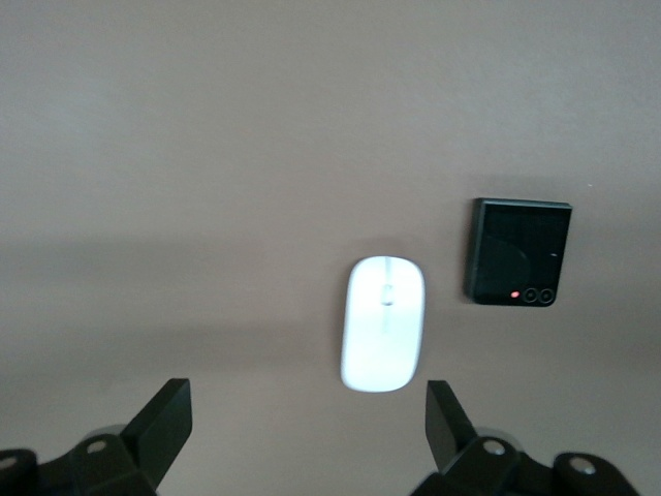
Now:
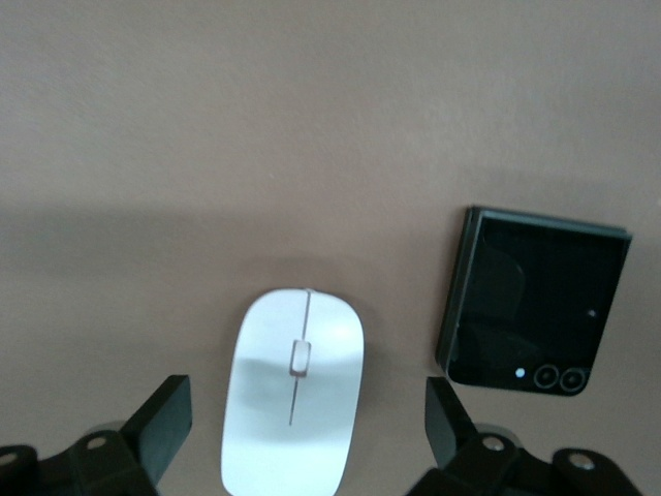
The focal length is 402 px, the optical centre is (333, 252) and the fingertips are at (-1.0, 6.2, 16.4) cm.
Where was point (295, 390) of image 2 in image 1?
[386, 313]
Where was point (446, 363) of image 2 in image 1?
[470, 293]
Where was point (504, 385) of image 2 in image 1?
[506, 303]
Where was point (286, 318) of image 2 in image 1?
[376, 273]
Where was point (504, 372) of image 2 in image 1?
[505, 295]
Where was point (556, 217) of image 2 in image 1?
[528, 200]
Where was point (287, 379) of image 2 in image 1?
[380, 308]
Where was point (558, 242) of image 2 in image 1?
[529, 215]
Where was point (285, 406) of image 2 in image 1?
[380, 324]
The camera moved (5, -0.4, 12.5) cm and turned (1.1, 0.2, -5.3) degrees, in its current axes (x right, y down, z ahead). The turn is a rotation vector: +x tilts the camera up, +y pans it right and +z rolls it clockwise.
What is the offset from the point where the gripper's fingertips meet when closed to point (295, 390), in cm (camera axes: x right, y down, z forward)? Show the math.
Same point in image 1: (386, 313)
Lens distortion: small
With the camera's turn undone = (386, 313) rotated by (-1.1, -0.2, 5.3) degrees = (379, 325)
Disparity in x = 379 - 295 = 84 px
Pixels from centre = 379 - 333 = 46 px
Depth = (focal length × move right - pixels from centre × move ahead) / disparity = (402 × 5 - 46 × 12.5) / 84 = (2010 - 575) / 84 = 1435 / 84 = 17.1 cm
Right of the camera = (x - centre x) × depth / focal length = (295 - 333) × 17.1 / 402 = -1.6 cm
Down from the camera = (y - centre y) × depth / focal length = (390 - 252) × 17.1 / 402 = 5.9 cm
Offset = (right, down, depth) - fingertips = (-1.6, 5.9, 17.1) - (-1.0, 6.2, 16.4) = (-0.6, -0.3, 0.7) cm
If I closed now, would that point be between the fingertips? maybe
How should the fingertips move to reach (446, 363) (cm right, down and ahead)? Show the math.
Same point in image 1: (470, 293)
Lens distortion: small
With the camera's turn undone = (470, 293) rotated by (-1.1, -0.2, 5.3) degrees = (464, 313)
Disparity in y = 313 - 363 = -50 px
Pixels from centre = 313 - 252 = 61 px
Depth = (focal length × move down - pixels from centre × move ahead) / disparity = (402 × (-0.4) - 61 × 12.5) / (-50) = (-160.8 - 762.5) / (-50) = -923.3 / (-50) = 18.5 cm
Right of the camera = (x - centre x) × depth / focal length = (446 - 333) × 18.5 / 402 = 5.2 cm
Down from the camera = (y - centre y) × depth / focal length = (363 - 252) × 18.5 / 402 = 5.1 cm
Offset = (right, down, depth) - fingertips = (5.2, 5.1, 18.5) - (-1.0, 6.2, 16.4) = (6.2, -1.1, 2.1) cm
If I closed now, would that point be between the fingertips? no
